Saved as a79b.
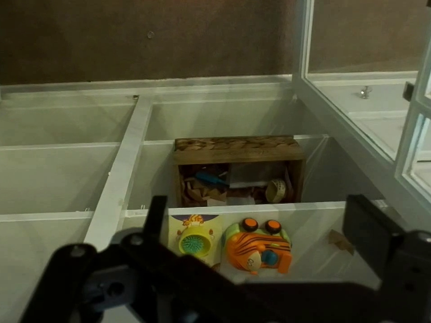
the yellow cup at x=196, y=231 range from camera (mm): 584
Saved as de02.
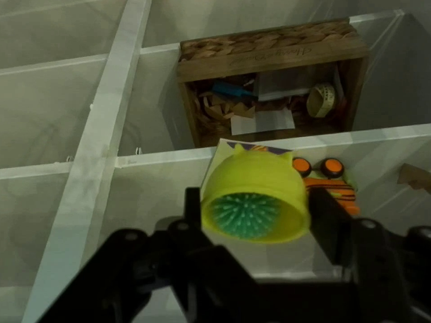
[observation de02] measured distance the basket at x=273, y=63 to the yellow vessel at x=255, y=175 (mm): 396
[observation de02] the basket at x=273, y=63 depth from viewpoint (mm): 519
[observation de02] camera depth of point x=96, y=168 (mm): 401
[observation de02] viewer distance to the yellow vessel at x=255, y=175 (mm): 163
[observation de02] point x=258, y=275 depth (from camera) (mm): 732
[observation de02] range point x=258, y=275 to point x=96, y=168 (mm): 476
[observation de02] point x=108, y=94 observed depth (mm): 508
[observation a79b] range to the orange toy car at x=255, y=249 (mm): 563
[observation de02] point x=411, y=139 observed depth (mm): 407
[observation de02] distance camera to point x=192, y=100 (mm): 612
